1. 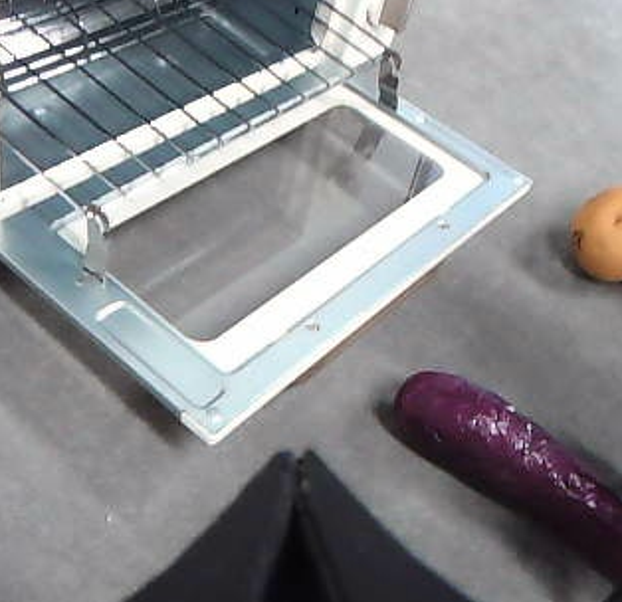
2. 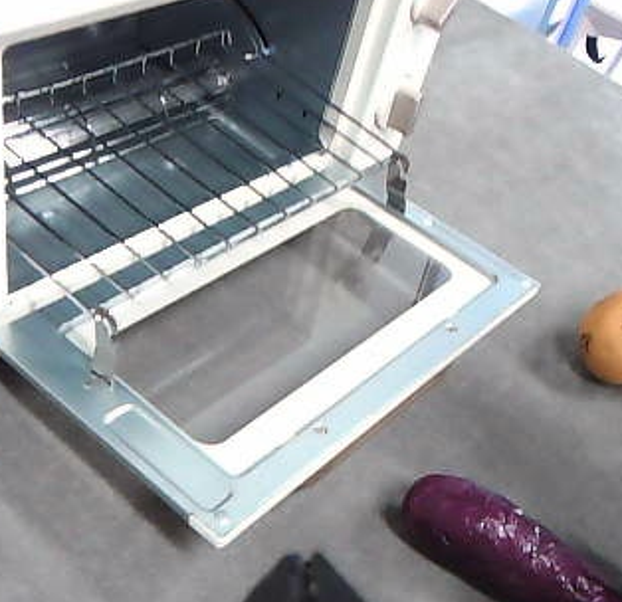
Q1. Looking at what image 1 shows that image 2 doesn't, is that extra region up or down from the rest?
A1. Down

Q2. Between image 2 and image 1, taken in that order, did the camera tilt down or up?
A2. Down

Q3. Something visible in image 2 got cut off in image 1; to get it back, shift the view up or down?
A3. Up

